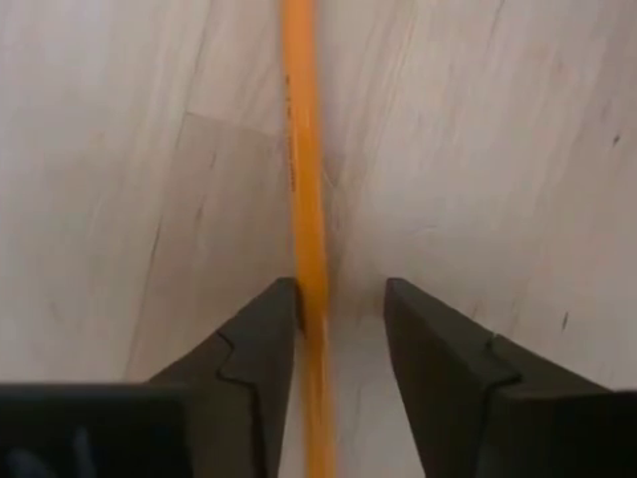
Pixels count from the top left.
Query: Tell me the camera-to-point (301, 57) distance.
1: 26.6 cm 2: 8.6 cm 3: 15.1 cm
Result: 2
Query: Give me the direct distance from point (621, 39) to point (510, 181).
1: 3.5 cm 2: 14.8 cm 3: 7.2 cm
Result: 1
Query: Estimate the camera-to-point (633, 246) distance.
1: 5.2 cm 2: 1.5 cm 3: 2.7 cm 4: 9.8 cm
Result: 4
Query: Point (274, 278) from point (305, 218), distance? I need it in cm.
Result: 1.5 cm.
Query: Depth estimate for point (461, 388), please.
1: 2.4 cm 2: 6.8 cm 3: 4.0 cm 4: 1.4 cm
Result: 2
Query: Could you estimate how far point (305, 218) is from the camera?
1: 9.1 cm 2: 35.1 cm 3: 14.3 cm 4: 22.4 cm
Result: 1
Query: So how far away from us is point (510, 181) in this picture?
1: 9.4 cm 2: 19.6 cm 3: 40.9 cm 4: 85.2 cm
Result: 1
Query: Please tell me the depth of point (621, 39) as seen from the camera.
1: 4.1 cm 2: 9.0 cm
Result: 2
